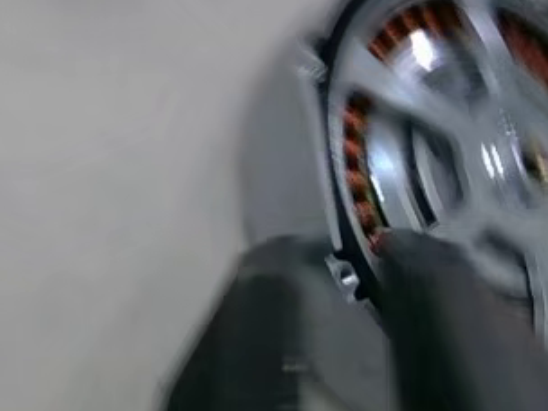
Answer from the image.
A string stretched from point (354,20) to the motor housing at (503,170) would measure 3.6 centimetres.
A straight line from point (206,347) to point (417,282) would be 2.7 centimetres long.
Measured from the camera, point (348,98) sits behind point (417,282) by 2.8 centimetres.
The photo places point (164,262) at a depth of 11.1 centimetres.
